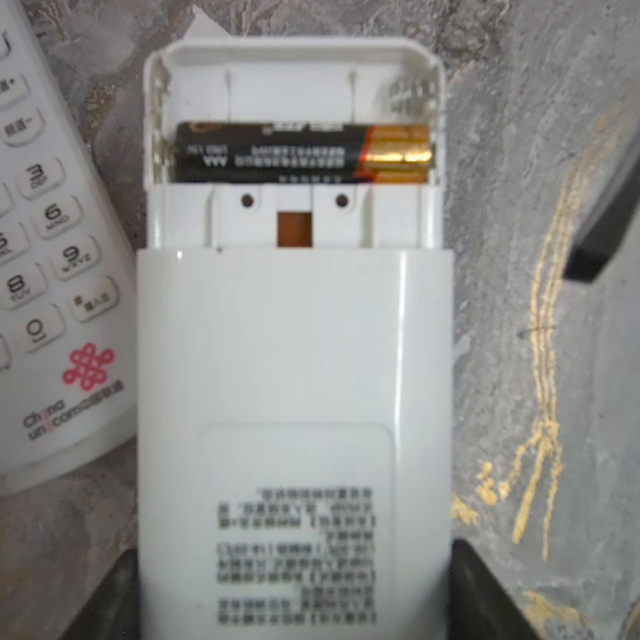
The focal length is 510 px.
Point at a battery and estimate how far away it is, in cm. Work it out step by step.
Location: (239, 154)
Endpoints: (174, 153), (433, 153)
Size in pixels = 433 − 174 = 259 px
Real size ≈ 4.4 cm
Depth = focal length × real size ÷ size in pixels = 510 × 4.4 ÷ 259 = 8.7 cm
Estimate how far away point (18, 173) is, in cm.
12.3
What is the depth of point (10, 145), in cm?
12.5
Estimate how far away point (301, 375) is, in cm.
8.1
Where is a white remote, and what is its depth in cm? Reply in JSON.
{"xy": [17, 252], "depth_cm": 12.1}
